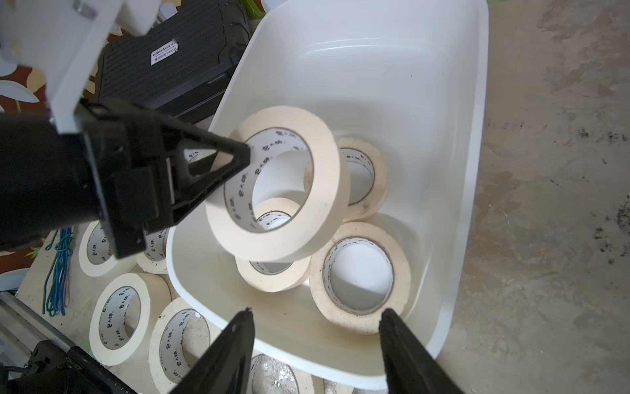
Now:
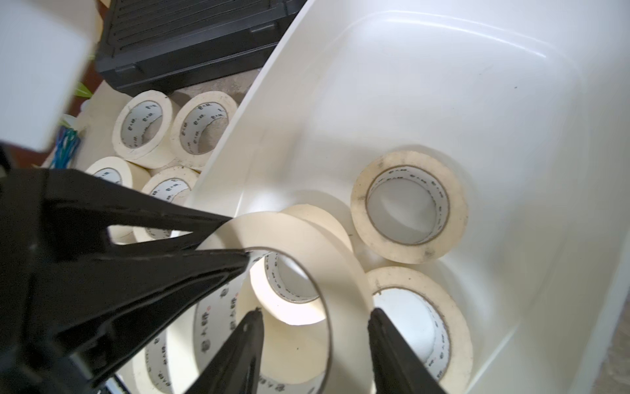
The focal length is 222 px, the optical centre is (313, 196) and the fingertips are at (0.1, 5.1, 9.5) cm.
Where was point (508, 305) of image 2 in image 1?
[432, 228]
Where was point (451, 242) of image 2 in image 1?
[380, 194]
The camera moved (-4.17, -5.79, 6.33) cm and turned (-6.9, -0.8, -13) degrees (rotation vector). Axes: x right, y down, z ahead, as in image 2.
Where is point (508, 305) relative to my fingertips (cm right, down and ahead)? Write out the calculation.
In image 1: (432, 228)
Lens distortion: small
Without the rotation = (432, 228) rotated by (6.9, 0.8, 13) degrees = (427, 227)
Disparity in x = 427 − 508 = -81 px
Pixels from centre = 427 − 313 = 114 px
Depth = (focal length × move right − pixels from centre × move ahead) / disparity = (222 × (-4.17) − 114 × 6.33) / (-81) = (-925.74 − 721.62) / (-81) = -1647.36 / (-81) = 20.3 cm
Right of the camera ≈ 17.9 cm
Down from the camera ≈ 9.3 cm
From the fingertips = (right, down, depth) − fingertips = (17.9, 9.3, 20.3) − (0.1, 5.1, 9.5) = (17.8, 4.2, 10.8) cm
Would closing now pinch that exact spot? no
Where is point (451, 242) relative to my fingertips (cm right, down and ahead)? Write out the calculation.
In image 1: (380, 194)
Lens distortion: small
Without the rotation = (380, 194) rotated by (6.9, 0.8, 13) degrees = (385, 183)
Disparity in x = 385 − 451 = -66 px
Pixels from centre = 385 − 313 = 72 px
Depth = (focal length × move right − pixels from centre × move ahead) / disparity = (222 × (-4.17) − 72 × 6.33) / (-66) = (-925.74 − 455.76) / (-66) = -1381.5 / (-66) = 20.9 cm
Right of the camera ≈ 13.1 cm
Down from the camera ≈ 4.0 cm
From the fingertips = (right, down, depth) − fingertips = (13.1, 4.0, 20.9) − (0.1, 5.1, 9.5) = (13.0, -1.1, 11.4) cm
Would closing now pinch that exact spot? no
